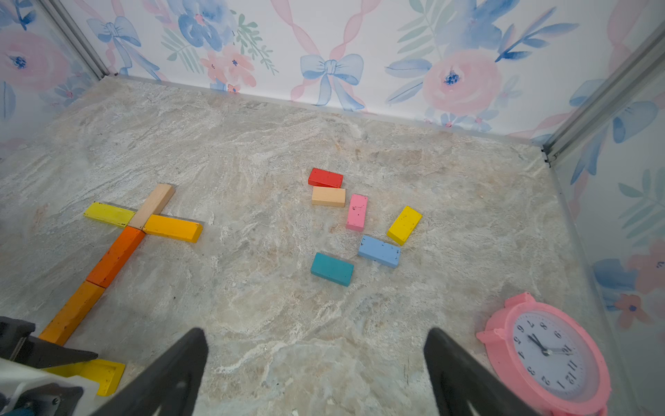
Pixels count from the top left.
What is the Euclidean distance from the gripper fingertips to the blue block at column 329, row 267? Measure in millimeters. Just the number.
258
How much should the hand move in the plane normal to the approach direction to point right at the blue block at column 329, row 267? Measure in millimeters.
14 to the right / 143 down
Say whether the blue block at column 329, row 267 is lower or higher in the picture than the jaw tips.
Higher.
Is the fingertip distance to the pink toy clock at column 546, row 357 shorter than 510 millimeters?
Yes.
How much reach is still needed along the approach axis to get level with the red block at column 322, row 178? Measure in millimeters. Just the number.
354
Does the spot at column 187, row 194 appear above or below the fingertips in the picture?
Above.
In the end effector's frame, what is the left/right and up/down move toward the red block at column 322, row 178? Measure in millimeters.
4 to the right / 62 down
